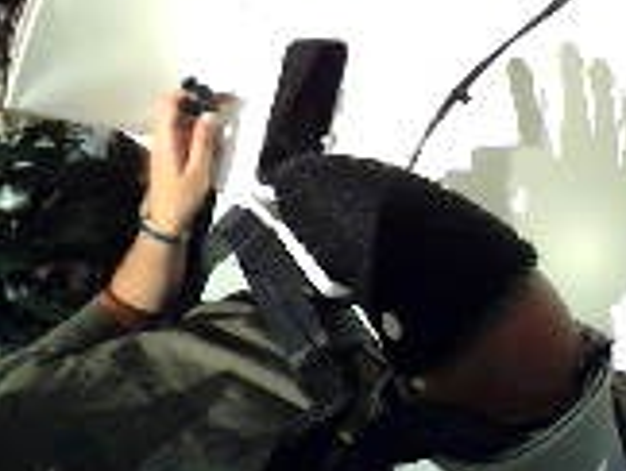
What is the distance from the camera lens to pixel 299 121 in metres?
0.257

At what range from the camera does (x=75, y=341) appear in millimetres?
323

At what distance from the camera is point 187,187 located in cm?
30.5

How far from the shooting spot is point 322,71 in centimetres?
23.9

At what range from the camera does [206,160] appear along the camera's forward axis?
29.1 cm

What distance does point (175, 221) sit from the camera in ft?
1.088

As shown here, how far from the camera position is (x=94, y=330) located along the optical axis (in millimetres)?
346

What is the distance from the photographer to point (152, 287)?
0.383 meters
